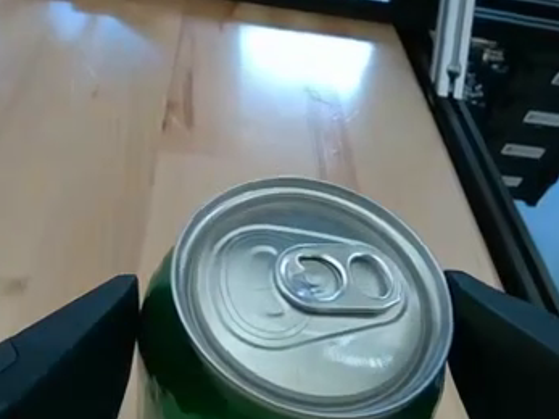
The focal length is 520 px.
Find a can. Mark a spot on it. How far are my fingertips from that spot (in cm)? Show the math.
Where the fingertips would meet: pixel (280, 296), depth: about 11.0 cm
Can: pixel (297, 336), depth: about 8.9 cm
Forward = object depth - fingertip depth = 8.9 - 11.0 = -2.1 cm
Right of the fingertips: about 0.1 cm
Down from the fingertips: about 0.3 cm
Distance = sqrt(forward^2 + right^2 + down^2) = sqrt((-2.1)^2 + 0.1^2 + 0.3^2) = 2.1 cm
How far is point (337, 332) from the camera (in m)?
0.090
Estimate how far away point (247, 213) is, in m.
0.106
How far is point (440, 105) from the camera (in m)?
0.375
